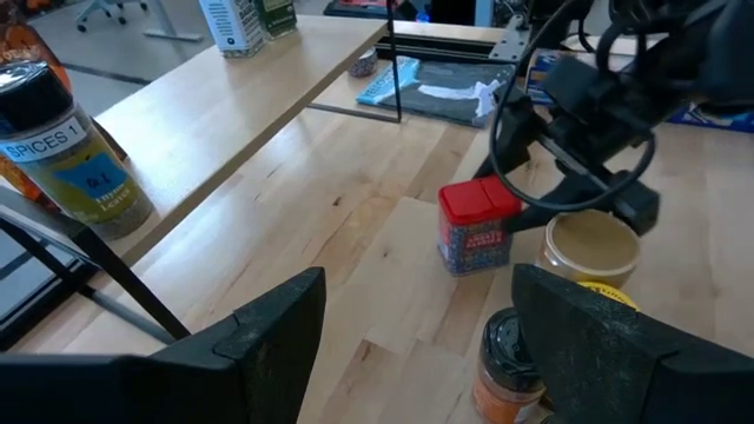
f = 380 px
how far till the fingertips are even with the black lid at 35,95
(Unit: cm)
=> 10.3
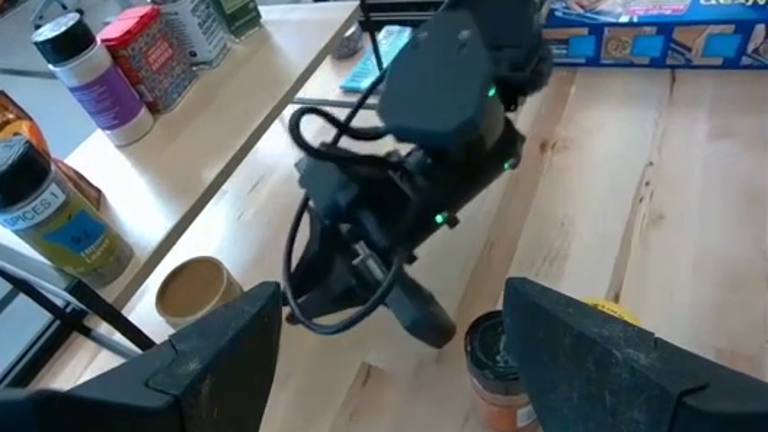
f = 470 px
how far till the fingertips are even with the dark lid at 493,373
(Unit: cm)
=> 12.1
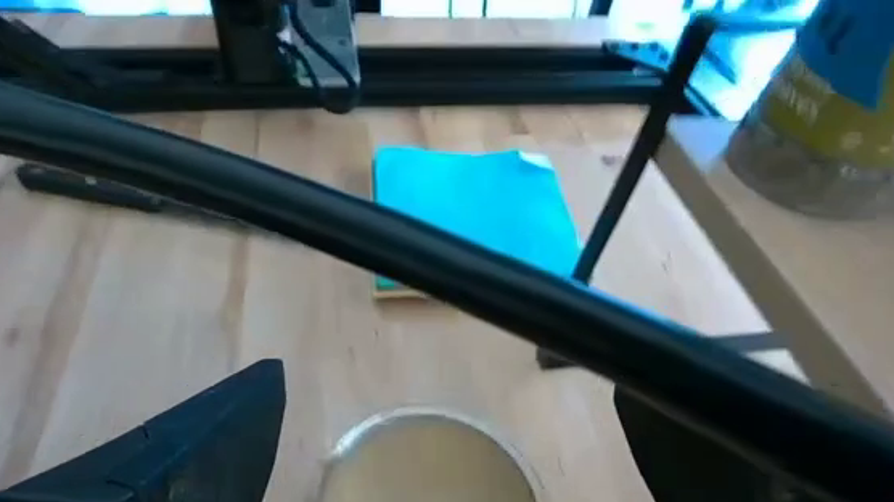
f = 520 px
how far till the fingertips are even with the green-filled jar
(Unit: cm)
=> 4.0
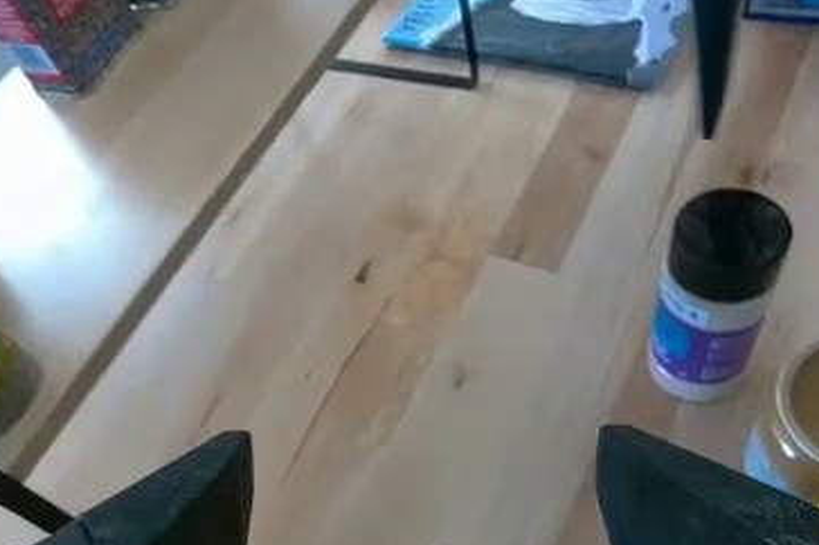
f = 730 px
how far till the fingertips are even with the black lid at 732,237
(Unit: cm)
=> 19.6
